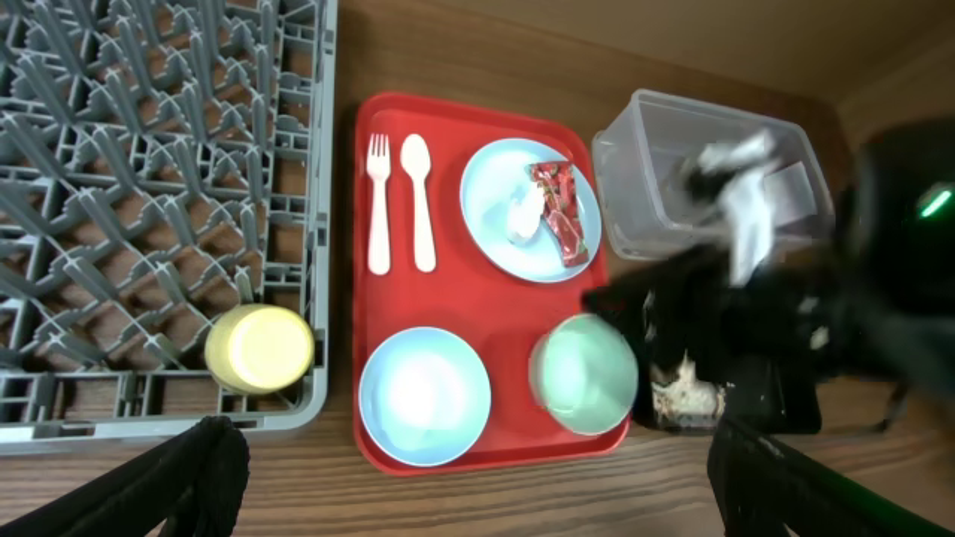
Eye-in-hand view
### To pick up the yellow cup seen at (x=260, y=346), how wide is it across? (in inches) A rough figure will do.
Around 3 in

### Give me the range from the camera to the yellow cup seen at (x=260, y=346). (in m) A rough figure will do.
Around 0.33 m

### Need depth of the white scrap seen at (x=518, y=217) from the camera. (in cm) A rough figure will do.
Around 56 cm

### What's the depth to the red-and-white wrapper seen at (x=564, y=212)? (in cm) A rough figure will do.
Around 58 cm

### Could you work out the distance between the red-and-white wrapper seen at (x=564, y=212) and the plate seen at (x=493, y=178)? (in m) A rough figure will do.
Around 0.10 m

